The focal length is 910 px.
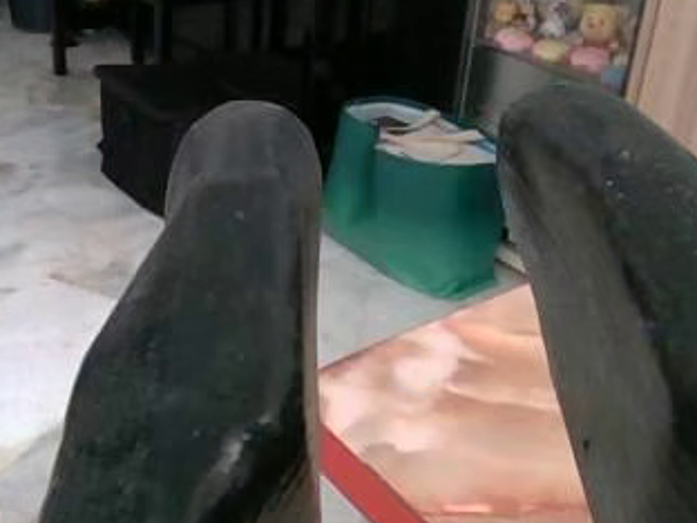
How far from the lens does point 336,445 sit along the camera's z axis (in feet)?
0.91

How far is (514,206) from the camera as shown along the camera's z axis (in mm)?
101

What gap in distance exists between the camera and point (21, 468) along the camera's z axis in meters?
1.24

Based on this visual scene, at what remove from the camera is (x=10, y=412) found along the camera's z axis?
132.7cm

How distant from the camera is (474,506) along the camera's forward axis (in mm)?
256

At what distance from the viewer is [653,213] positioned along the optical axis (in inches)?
2.84

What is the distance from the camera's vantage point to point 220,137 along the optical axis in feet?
0.30
